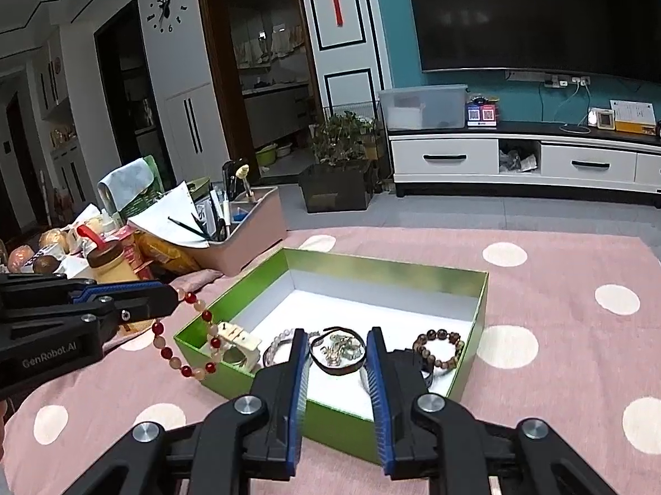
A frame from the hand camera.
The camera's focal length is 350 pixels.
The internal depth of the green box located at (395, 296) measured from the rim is 7.0 cm.
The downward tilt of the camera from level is 27 deg.
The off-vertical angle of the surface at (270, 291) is 1 deg.
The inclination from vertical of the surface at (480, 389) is 90 deg.
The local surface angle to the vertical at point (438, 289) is 1 deg.
